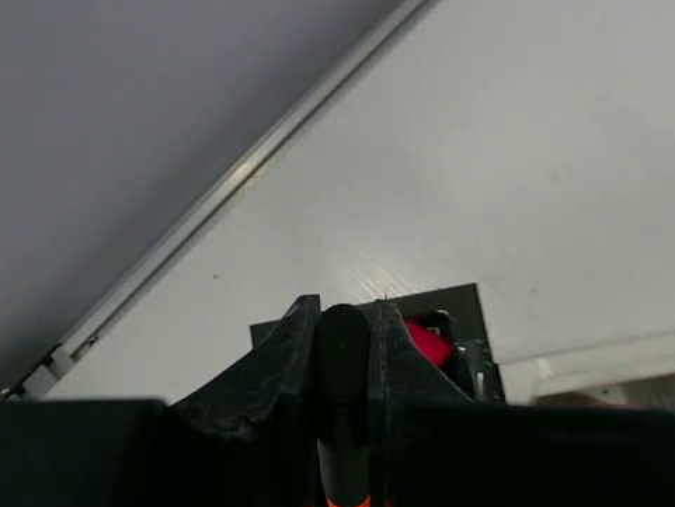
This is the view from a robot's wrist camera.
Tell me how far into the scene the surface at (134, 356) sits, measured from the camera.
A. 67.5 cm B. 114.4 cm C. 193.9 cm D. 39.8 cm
D.
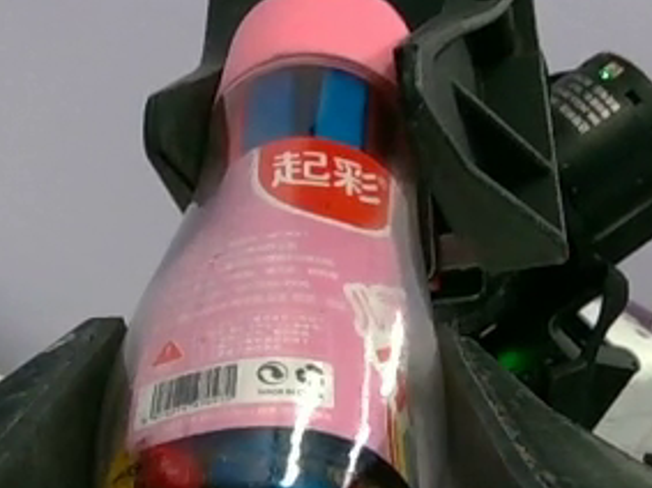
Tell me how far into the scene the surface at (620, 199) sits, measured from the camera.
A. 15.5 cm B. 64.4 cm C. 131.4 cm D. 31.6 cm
D.
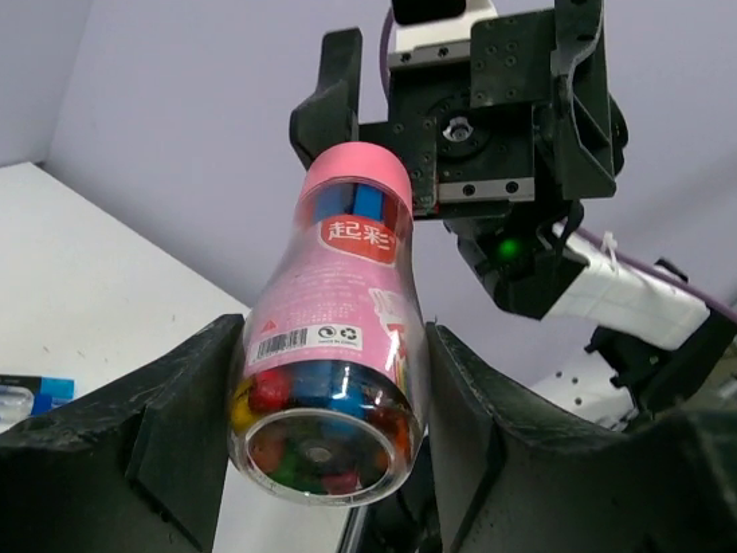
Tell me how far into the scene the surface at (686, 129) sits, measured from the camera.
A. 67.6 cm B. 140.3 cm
A.
